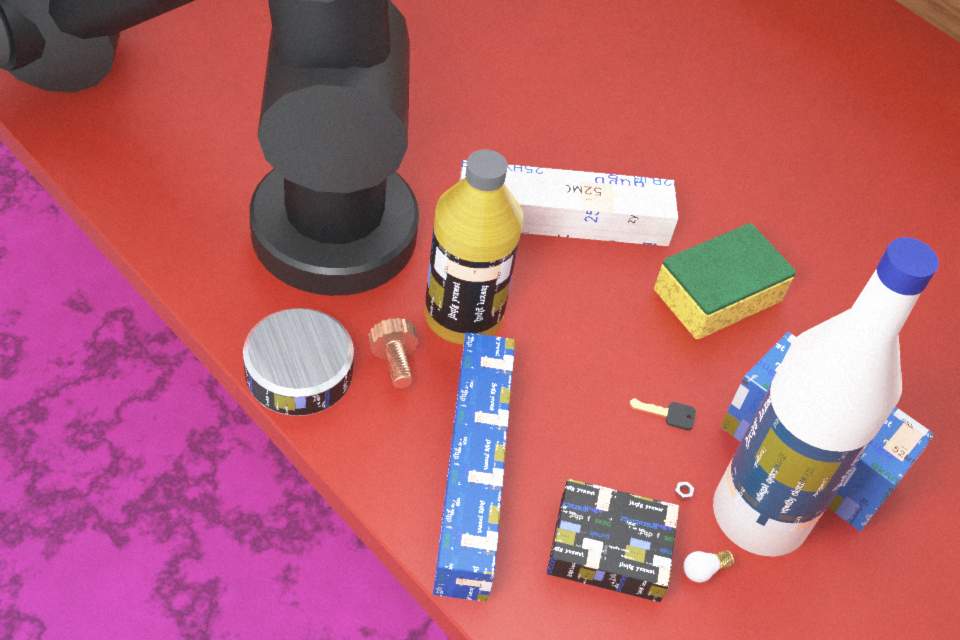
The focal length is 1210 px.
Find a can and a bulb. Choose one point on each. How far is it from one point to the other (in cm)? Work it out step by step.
Can: at (298, 361), depth ~ 92.9 cm
Bulb: at (706, 564), depth ~ 87.5 cm
Gap across the image ~ 33.6 cm
Depth gap = 92.9 - 87.5 = 5.4 cm
Straight-line distance = sqrt(gap across the image**2 + depth gap**2) = sqrt(33.6**2 + 5.4**2) = 34.0 cm
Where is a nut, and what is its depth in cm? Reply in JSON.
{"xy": [686, 488], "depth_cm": 93.5}
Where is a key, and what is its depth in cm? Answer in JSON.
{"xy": [671, 413], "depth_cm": 97.6}
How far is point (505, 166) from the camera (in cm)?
88.4
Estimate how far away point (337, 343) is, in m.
0.944
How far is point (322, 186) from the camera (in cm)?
92.7
